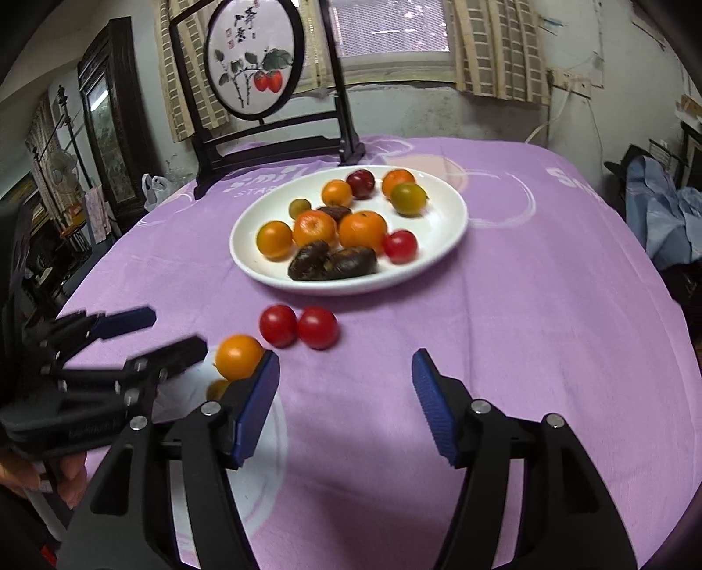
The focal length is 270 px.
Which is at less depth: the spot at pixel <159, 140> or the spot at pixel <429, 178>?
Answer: spot at pixel <429, 178>
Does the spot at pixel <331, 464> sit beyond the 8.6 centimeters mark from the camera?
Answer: yes
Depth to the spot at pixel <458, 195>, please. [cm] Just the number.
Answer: 26.6
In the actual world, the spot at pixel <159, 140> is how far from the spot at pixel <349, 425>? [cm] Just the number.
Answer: 180.0
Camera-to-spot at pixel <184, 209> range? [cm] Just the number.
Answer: 45.9
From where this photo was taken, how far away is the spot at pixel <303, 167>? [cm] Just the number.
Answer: 47.4
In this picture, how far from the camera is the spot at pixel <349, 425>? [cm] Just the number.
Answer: 15.1
